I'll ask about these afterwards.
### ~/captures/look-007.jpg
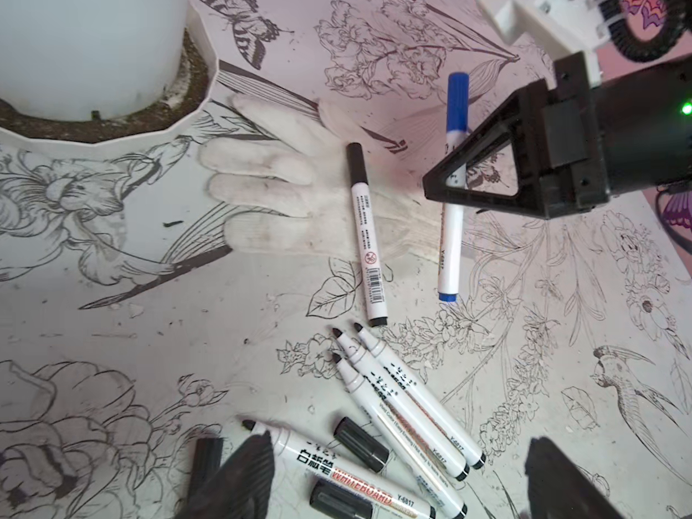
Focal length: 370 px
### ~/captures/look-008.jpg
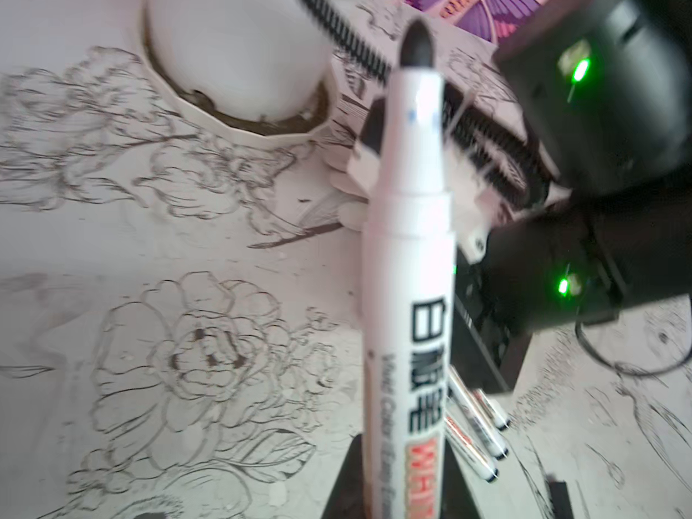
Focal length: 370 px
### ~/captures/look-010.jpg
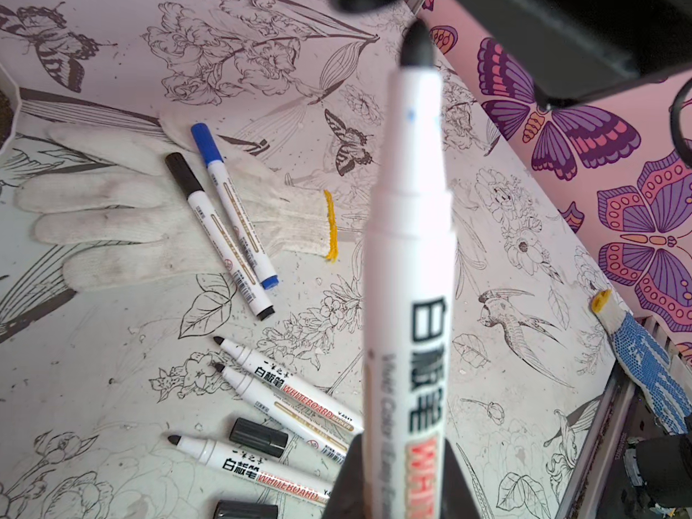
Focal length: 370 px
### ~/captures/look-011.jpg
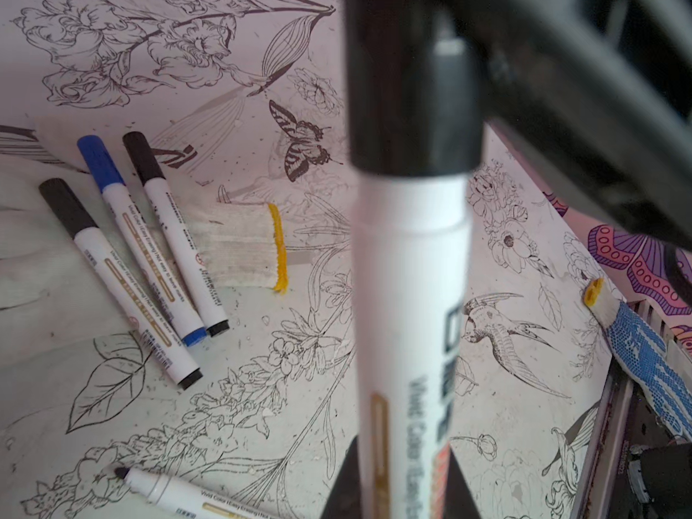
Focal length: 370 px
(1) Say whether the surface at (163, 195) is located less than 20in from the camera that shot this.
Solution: Yep.
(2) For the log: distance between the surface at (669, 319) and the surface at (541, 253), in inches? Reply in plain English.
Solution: Looks like 11.5in.
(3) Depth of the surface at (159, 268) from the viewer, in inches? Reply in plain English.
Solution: 9.6in from the camera.
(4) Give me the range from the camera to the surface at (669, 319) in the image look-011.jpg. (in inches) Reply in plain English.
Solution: Its depth is about 21.5in.
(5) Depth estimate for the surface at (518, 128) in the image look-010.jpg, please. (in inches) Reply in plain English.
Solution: 25.8in, roughly.
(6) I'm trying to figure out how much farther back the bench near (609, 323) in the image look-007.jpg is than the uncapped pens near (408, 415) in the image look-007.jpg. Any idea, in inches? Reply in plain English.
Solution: Depth difference is 5.3in.
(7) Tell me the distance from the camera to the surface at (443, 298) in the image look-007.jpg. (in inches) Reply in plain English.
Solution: The camera is 9.9in from the surface at (443, 298) in the image look-007.jpg.
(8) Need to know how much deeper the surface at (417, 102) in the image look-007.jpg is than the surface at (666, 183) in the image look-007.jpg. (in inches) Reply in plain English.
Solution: About 9.0in.
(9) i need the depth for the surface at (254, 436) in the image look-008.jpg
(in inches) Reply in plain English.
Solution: About 9.3in from the camera.
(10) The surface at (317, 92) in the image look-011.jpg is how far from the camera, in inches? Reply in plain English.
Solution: About 16.4in from the camera.
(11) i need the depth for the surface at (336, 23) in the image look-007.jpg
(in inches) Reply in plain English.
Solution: Looks like 15.2in.
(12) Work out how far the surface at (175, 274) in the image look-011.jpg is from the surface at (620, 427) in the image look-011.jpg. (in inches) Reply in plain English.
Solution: The distance is about 18.5in.
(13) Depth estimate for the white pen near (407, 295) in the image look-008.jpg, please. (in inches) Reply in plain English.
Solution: The depth is 2.0in.
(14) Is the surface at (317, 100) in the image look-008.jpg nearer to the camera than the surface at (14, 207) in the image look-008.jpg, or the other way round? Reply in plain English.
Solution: The surface at (14, 207) in the image look-008.jpg, by the look of it.
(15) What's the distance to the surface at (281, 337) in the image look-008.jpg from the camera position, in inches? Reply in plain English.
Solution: Somewhere near 10.5in.
